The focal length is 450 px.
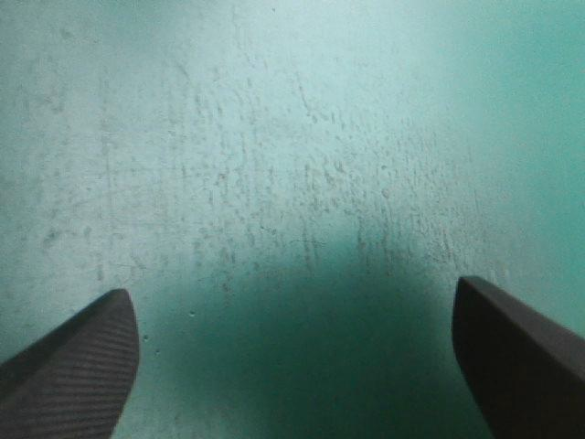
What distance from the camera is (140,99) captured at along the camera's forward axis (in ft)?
0.979

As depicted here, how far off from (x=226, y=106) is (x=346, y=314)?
17.6cm

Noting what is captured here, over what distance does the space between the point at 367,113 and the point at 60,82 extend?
24.2 centimetres

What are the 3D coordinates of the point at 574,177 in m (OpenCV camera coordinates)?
(0.332, -0.022, 0.533)

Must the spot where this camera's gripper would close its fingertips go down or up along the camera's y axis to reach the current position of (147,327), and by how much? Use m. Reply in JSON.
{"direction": "down", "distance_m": 0.044}

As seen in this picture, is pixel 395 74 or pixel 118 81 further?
pixel 395 74

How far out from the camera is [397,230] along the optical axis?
379 millimetres

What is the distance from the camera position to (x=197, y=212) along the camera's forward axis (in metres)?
0.296

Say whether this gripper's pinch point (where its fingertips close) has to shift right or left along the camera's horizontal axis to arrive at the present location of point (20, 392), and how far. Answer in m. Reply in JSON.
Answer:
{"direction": "left", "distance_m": 0.045}

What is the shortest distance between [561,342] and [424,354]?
0.294 metres

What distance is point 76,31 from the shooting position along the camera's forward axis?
290 mm

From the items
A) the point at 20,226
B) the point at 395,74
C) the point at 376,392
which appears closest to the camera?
the point at 20,226

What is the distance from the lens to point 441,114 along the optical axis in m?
0.449

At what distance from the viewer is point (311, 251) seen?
331mm

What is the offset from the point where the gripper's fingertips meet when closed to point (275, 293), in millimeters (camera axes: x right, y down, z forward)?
(-11, 34, 187)

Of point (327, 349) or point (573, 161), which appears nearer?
point (327, 349)

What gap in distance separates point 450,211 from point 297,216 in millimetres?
165

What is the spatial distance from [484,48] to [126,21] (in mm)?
394

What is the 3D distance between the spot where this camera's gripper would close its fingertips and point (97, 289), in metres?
0.173

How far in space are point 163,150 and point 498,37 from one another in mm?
437

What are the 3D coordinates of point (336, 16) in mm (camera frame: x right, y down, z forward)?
(44, -166, 416)

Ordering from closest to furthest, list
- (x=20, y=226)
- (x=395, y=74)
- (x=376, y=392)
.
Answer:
(x=20, y=226)
(x=376, y=392)
(x=395, y=74)

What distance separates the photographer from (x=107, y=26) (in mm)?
302

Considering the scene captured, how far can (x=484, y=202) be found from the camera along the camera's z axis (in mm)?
445

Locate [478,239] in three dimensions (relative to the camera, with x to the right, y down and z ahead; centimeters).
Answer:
(17.7, 4.0, 42.6)

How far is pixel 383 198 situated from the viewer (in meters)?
0.382
